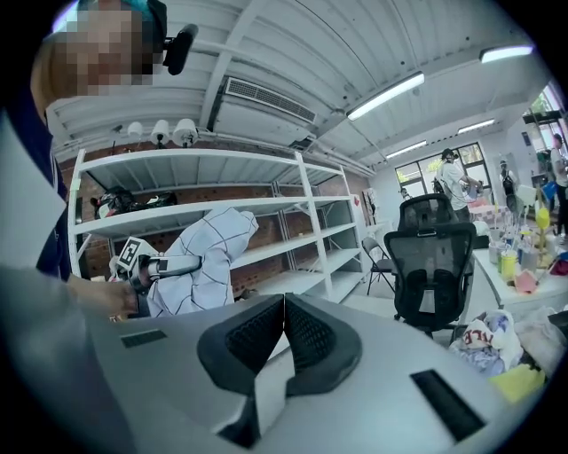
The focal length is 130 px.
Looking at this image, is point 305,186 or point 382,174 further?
point 382,174

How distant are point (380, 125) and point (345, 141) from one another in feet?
2.849

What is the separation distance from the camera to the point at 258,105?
4.063 feet

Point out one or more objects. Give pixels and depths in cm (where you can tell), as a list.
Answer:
- person (453,177)
- held garment (209,256): 20.2 cm

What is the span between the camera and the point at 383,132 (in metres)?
2.347

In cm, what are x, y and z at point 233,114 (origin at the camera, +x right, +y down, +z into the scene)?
(-57.2, -127.0, 120.2)

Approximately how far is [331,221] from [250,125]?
1964mm

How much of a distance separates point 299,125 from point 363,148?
2551 millimetres

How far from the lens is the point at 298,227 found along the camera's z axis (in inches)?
82.33

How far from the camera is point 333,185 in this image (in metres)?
2.818

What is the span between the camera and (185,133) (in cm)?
81.1

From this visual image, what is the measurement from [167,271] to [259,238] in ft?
4.985

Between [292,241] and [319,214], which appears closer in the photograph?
[292,241]

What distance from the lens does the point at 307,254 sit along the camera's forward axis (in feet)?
7.000

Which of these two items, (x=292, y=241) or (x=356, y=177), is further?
(x=356, y=177)

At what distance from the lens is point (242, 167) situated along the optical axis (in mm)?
1211

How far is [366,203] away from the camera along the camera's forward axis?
3689mm

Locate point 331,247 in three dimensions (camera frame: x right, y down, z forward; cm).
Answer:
(87.5, 39.0, 240.2)
